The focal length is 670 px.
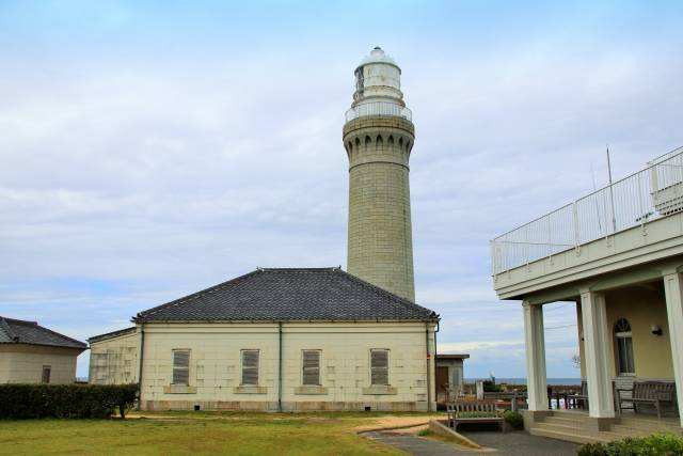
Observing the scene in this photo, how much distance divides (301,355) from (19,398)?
10.5 metres

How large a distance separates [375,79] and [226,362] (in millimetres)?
21289

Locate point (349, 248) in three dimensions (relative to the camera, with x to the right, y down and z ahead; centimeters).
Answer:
(47, 119, 3947)

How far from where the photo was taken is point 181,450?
14211 mm

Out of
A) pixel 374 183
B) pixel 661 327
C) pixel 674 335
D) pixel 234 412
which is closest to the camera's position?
pixel 674 335

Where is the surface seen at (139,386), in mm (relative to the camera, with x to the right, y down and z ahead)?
(-8003, 6250, 26688)

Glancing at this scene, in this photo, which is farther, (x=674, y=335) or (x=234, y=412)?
(x=234, y=412)

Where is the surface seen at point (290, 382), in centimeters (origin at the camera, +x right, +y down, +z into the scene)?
(-207, 632, 2753)

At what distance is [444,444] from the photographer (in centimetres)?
1617

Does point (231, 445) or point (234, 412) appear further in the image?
point (234, 412)

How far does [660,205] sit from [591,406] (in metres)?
5.28

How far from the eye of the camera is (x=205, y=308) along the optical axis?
29.2 m

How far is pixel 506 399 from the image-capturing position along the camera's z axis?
96.0 feet

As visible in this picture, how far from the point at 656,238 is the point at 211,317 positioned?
1922 cm

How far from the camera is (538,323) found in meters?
20.1

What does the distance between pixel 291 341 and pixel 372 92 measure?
19.1 m

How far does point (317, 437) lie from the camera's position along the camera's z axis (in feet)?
55.6

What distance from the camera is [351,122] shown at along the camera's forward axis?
4072cm

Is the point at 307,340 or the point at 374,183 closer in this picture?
the point at 307,340

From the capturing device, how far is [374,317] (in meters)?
27.6

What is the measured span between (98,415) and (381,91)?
26.0 m

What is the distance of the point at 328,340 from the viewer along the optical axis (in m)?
27.8

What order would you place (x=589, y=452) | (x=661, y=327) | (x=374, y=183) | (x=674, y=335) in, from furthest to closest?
(x=374, y=183), (x=661, y=327), (x=674, y=335), (x=589, y=452)
